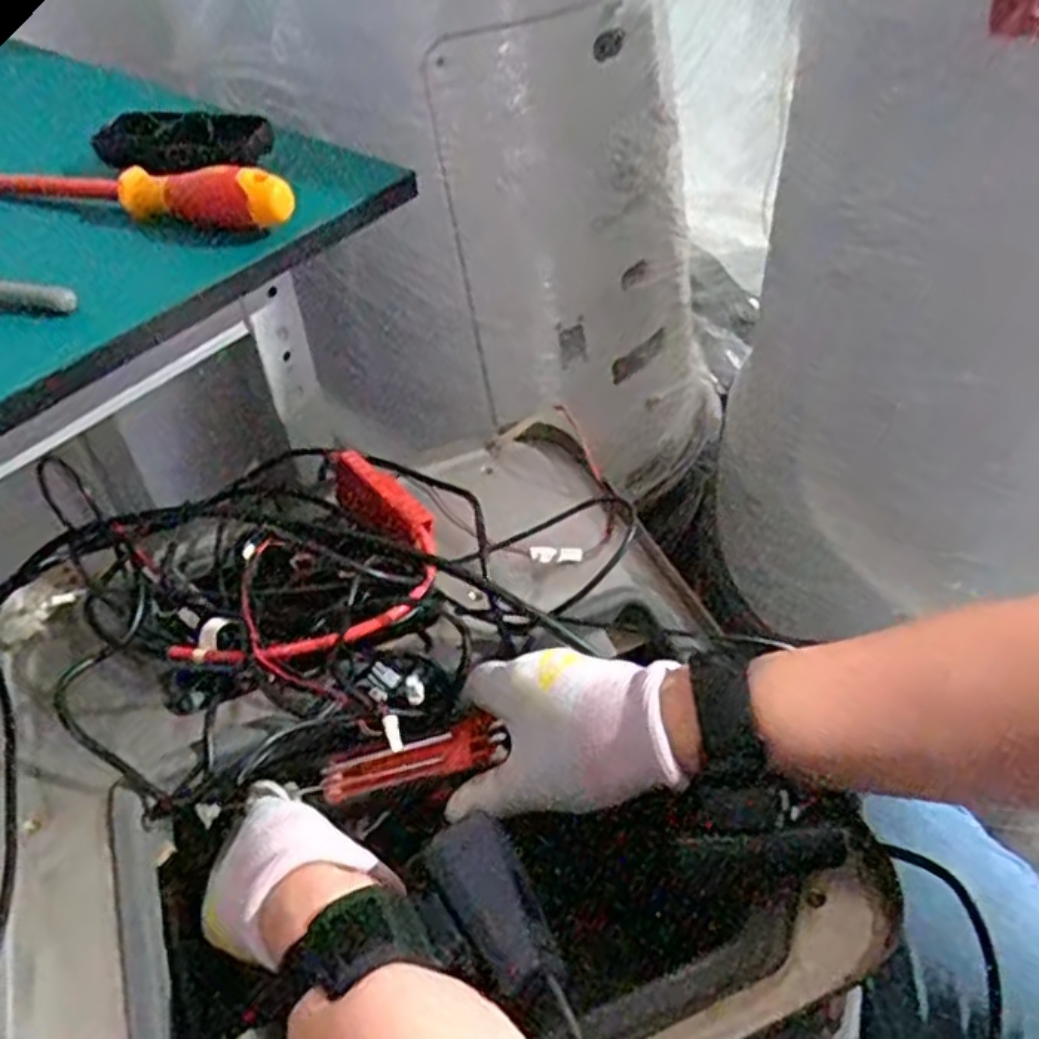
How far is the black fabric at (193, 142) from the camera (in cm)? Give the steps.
Opposite edges: (91, 142), (274, 142)
Real size ~ 11.9 cm
Size in pixels = 274 - 91 = 183 px
Focal length ~ 880 px
Distance from the camera = focal length * real size / size in pixels = 880 * 11.9 / 183 = 57.2 cm
